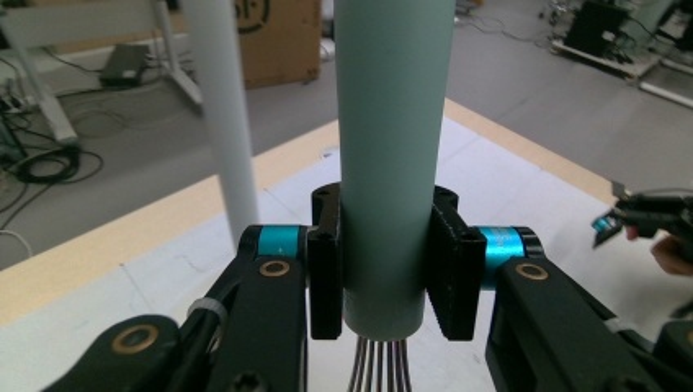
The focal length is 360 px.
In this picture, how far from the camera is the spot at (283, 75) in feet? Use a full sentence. The scene depth at the spot at (283, 75) is 6.9ft.
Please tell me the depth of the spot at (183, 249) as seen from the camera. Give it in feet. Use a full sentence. The spot at (183, 249) is at a depth of 1.4ft.
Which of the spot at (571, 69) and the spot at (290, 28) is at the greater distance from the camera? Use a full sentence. Seen from the camera, of the spot at (571, 69) and the spot at (290, 28) the further one is the spot at (571, 69).
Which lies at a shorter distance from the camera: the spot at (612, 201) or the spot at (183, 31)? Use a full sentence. In the comparison between the spot at (612, 201) and the spot at (183, 31), the closer to the camera is the spot at (612, 201).
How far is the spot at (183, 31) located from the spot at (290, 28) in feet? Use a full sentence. The Euclidean distance from the spot at (183, 31) to the spot at (290, 28) measures 3.5ft.
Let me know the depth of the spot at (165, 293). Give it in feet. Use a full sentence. From where the picture was taken, the spot at (165, 293) is about 1.3ft away.
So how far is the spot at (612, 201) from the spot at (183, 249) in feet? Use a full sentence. Measured point to point, the spot at (612, 201) and the spot at (183, 249) are 2.2ft apart.
